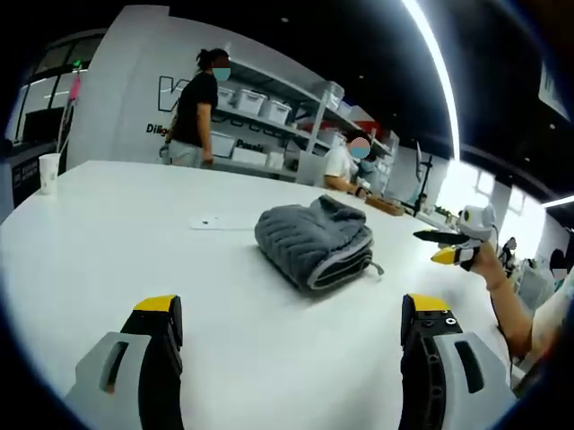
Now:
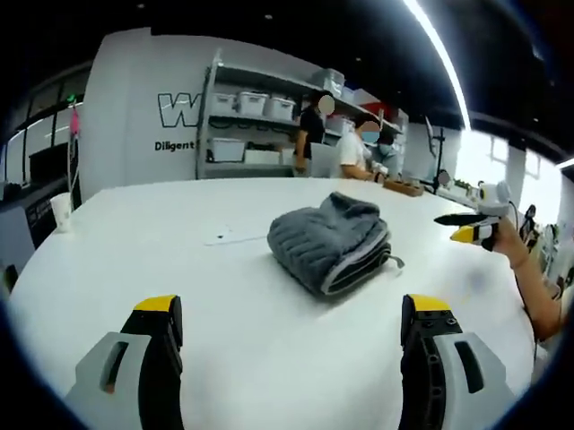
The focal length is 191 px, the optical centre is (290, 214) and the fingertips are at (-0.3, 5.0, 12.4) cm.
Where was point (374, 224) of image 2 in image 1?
[360, 230]
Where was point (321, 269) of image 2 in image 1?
[310, 262]
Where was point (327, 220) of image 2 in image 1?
[317, 219]
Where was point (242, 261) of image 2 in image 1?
[227, 249]
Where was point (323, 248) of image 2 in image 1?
[312, 243]
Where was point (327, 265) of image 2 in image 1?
[316, 259]
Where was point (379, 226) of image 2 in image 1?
[364, 232]
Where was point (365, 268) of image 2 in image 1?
[348, 269]
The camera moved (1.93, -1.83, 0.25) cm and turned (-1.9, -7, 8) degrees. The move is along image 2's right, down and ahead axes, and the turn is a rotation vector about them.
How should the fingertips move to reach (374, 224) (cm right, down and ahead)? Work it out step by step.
Match in image 1: (360, 230)
Lens distortion: too large to triangulate
Estimated depth ~ 26.9 cm
Right of the camera ~ 12.7 cm
Down from the camera ~ 1.5 cm
From the fingertips = (right, down, depth) - fingertips = (12.7, 1.5, 26.9) - (-0.3, 5.0, 12.4) = (13.0, -3.5, 14.5) cm
If I closed now, would that point be between the fingertips? no
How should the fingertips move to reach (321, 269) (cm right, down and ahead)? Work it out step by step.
Match in image 1: (310, 262)
Lens distortion: small
Without the rotation = (310, 262) rotated by (1.9, 7, -8) degrees = (340, 251)
Disparity in x = 340 - 321 = 19 px
Pixels from centre = 340 - 290 = 50 px
Depth = (focal length * move right - pixels from centre * move ahead) / disparity = (191 * 1.93 - 50 * 0.25) / 19 = (368.63 - 12.5) / 19 = 356.13 / 19 = 18.7 cm
Right of the camera = (x - centre x) * depth / focal length = (321 - 290) * 18.7 / 191 = 3.0 cm
Down from the camera = (y - centre y) * depth / focal length = (269 - 214) * 18.7 / 191 = 5.4 cm
From the fingertips = (right, down, depth) - fingertips = (3.0, 5.4, 18.7) - (-0.3, 5.0, 12.4) = (3.3, 0.4, 6.3) cm
If I closed now, would that point be between the fingertips? no
